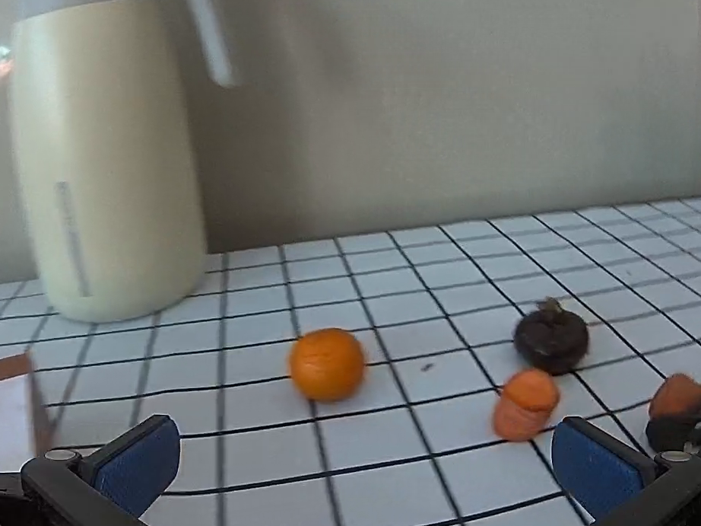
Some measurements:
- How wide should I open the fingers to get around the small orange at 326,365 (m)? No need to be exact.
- 0.04 meters
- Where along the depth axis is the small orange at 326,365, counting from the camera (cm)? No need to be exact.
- 27 centimeters
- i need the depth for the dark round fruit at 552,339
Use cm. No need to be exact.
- 29 centimeters
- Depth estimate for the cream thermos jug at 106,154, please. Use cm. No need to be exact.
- 33 centimeters
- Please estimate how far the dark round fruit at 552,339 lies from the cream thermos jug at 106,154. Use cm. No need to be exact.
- 29 centimeters
